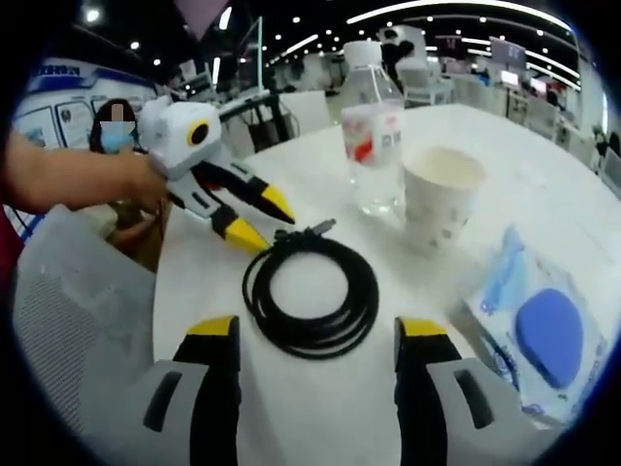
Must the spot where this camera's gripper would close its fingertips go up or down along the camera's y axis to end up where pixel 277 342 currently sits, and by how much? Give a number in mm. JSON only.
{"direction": "down", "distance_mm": 26}

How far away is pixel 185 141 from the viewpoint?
0.153m

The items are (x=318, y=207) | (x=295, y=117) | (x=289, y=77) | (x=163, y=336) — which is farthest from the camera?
(x=289, y=77)

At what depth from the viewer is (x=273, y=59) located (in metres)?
3.384

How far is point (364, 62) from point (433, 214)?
0.135 m

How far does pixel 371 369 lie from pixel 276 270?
120mm

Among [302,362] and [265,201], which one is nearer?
[302,362]

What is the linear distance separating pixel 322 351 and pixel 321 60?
5.344 metres

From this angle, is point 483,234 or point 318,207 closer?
point 483,234

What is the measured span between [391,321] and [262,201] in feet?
0.565

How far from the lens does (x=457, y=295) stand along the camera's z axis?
0.130m

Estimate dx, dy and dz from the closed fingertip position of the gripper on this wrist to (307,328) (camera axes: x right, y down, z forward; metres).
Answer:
(-0.017, 0.014, 0.004)

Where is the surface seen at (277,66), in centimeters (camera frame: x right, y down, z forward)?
(-82.6, -366.5, 351.5)

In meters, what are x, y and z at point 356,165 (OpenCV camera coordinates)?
(0.041, -0.063, 0.192)

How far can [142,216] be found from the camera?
567 mm

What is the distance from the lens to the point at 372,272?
0.165 metres

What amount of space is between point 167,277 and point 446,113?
877mm

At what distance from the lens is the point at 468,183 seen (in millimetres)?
110

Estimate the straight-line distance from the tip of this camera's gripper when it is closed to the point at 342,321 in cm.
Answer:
1.3

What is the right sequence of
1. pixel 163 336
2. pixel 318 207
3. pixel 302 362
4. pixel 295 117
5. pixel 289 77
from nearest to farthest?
pixel 302 362, pixel 163 336, pixel 318 207, pixel 295 117, pixel 289 77

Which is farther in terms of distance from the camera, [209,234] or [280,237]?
[209,234]

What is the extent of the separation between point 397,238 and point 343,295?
79 millimetres

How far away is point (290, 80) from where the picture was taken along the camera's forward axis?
3.800m

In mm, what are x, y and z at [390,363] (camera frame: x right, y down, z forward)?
(50, 89, 109)

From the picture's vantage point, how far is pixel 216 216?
18.4cm

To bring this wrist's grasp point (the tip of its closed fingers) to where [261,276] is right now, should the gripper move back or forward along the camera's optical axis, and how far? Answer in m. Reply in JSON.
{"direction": "forward", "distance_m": 0.049}

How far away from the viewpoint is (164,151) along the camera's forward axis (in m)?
0.146
